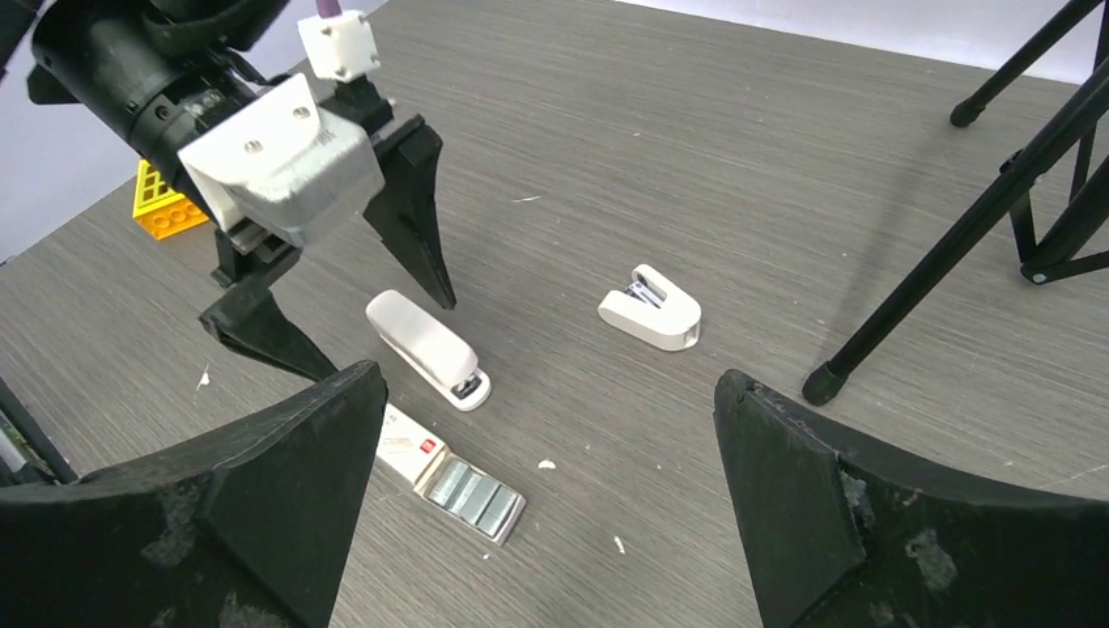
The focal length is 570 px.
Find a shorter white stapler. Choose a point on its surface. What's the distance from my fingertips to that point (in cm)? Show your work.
Where the fingertips would meet: pixel (546, 379), depth ≈ 14.9 cm
Shorter white stapler: pixel (429, 346), depth ≈ 35.7 cm
Forward = object depth - fingertip depth = 35.7 - 14.9 = 20.8 cm
Right of the fingertips ≈ -7.8 cm
Down from the fingertips ≈ 0.2 cm
Total distance = sqrt(forward^2 + right^2 + down^2) = sqrt(20.8^2 + (-7.8)^2 + 0.2^2) = 22.2 cm
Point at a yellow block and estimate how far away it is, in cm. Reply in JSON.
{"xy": [168, 215], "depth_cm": 53.2}
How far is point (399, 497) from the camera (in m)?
0.351
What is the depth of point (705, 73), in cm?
56.0
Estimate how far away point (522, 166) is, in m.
0.520
